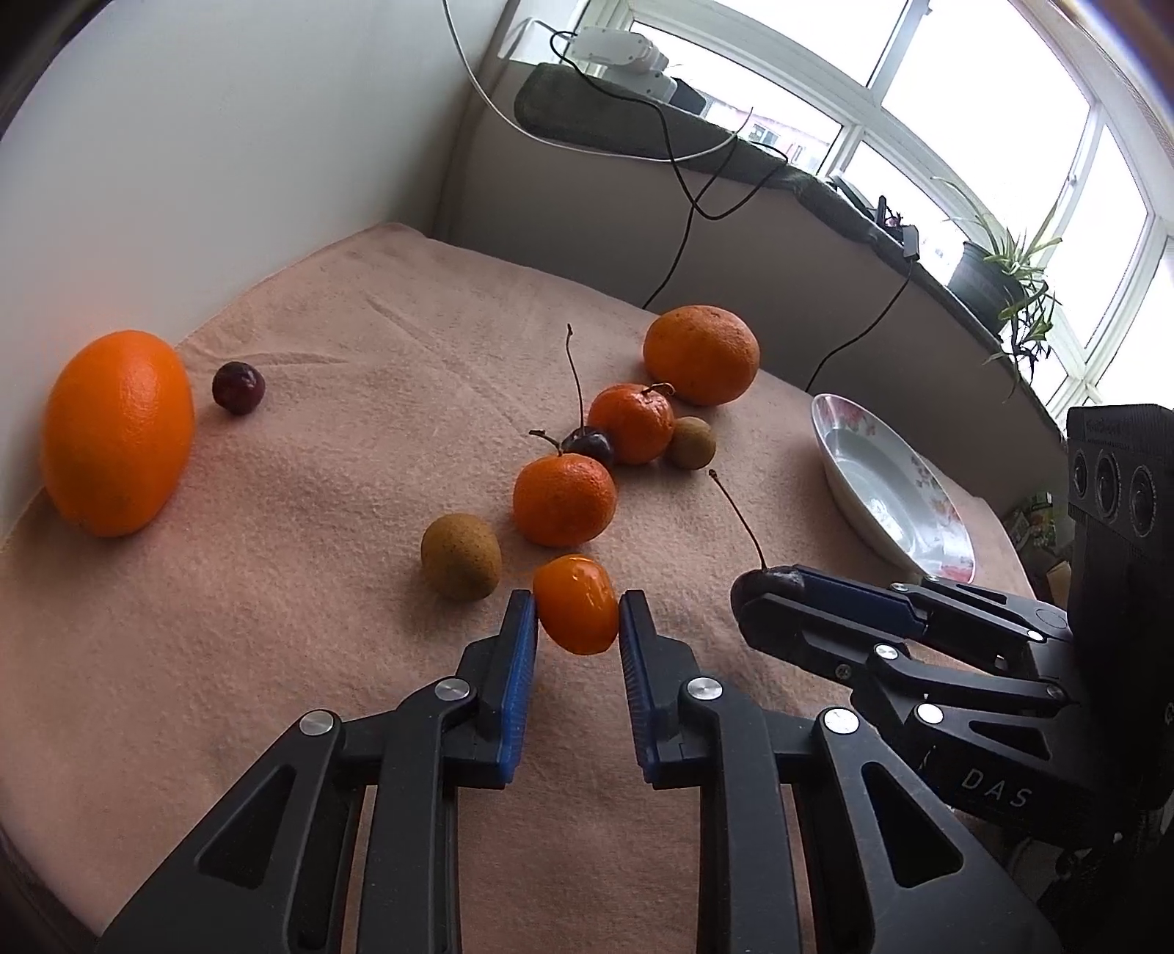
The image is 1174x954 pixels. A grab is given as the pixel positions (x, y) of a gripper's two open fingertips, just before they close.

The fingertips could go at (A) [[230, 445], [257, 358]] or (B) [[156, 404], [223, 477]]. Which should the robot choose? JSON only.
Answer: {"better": "A", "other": "misses"}

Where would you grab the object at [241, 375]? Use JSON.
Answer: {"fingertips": [[203, 400], [279, 390]]}

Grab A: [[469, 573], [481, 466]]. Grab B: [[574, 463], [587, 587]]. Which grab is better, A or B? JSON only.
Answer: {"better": "B", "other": "misses"}

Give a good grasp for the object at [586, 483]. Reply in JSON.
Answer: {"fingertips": [[462, 466], [647, 578]]}

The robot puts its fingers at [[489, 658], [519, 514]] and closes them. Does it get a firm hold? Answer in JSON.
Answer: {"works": false, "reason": "slips"}

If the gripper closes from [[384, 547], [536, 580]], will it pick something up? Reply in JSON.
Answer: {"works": true}

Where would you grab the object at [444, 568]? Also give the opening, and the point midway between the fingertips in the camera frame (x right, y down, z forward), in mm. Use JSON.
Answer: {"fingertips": [[389, 546], [531, 585]], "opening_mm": 47, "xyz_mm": [-37, 25, 138]}

